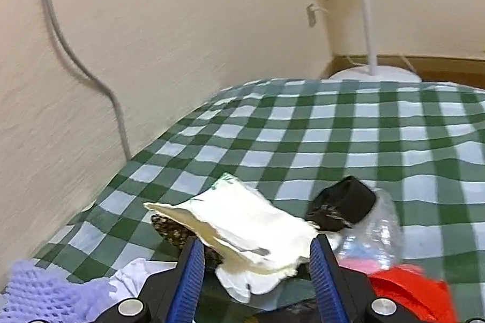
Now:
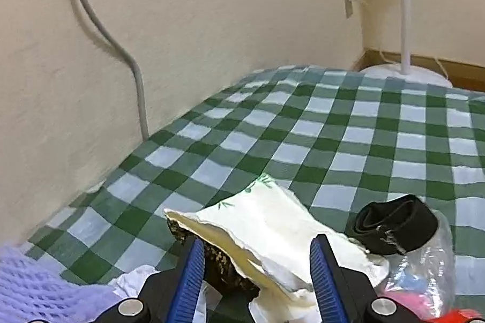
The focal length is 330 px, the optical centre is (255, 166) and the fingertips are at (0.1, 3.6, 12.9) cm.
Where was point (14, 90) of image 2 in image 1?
[8, 127]
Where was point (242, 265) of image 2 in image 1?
[207, 240]
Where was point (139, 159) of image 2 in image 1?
[125, 177]
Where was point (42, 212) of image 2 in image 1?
[44, 232]
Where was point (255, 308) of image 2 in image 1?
[221, 273]
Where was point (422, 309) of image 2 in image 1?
[371, 271]
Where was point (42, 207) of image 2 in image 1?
[44, 226]
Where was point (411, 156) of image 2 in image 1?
[364, 147]
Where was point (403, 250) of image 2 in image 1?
[349, 223]
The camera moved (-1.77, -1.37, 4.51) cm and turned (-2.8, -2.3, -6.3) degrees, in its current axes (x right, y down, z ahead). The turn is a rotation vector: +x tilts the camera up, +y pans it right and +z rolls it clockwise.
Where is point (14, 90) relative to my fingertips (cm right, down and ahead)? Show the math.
Match in image 1: (8, 127)
Lens distortion: too large to triangulate
Depth by eye ≈ 23.4 cm
Right of the camera ≈ -21.8 cm
Down from the camera ≈ -6.9 cm
Offset = (right, down, depth) - fingertips = (-21.8, -6.9, 23.4) - (0.1, 3.6, 12.9) = (-21.9, -10.5, 10.5) cm
Between the fingers? no
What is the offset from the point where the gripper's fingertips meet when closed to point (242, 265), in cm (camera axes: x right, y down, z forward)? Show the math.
Match in image 1: (207, 240)
Lens distortion: small
Without the rotation = (207, 240) rotated by (2.8, 2.3, 6.3) degrees = (214, 218)
Shift in y = 218 - 265 = -47 px
Pixels from centre = 218 - 166 = 52 px
Depth = (focal length × move down - pixels from centre × move ahead) / shift = (330 × (-1.37) - 52 × 4.51) / (-47) = (-452.1 - 234.52) / (-47) = -686.62 / (-47) = 14.6 cm
Right of the camera = (x - centre x) × depth / focal length = (242 - 255) × 14.6 / 330 = -0.6 cm
Down from the camera = (y - centre y) × depth / focal length = (265 - 166) × 14.6 / 330 = 4.4 cm
Offset = (right, down, depth) - fingertips = (-0.6, 4.4, 14.6) - (0.1, 3.6, 12.9) = (-0.7, 0.8, 1.7) cm
Between the fingers? maybe
